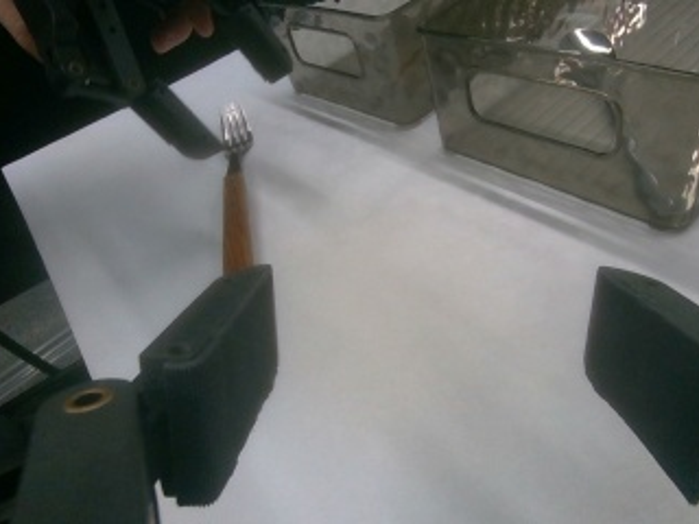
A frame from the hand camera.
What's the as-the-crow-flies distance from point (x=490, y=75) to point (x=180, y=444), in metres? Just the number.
0.228
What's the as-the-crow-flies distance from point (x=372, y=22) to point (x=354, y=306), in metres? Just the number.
0.173
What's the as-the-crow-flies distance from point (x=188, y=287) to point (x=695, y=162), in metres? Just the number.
0.255
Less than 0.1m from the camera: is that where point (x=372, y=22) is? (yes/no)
no
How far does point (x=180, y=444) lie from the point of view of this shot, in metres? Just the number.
0.069
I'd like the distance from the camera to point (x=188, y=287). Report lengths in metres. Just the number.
0.277
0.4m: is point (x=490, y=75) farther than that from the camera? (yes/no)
no
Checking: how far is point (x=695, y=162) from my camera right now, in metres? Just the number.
0.180
